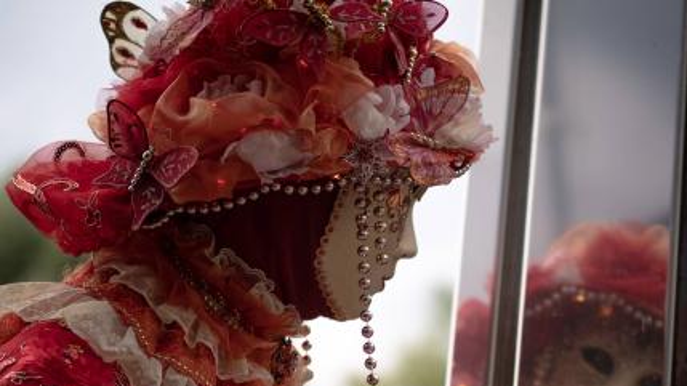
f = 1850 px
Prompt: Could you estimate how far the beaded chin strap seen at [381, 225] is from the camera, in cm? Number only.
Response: 194.4

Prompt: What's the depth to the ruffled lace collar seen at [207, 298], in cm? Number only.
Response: 189.6

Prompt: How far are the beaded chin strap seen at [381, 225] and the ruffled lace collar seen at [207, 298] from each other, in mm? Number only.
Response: 198

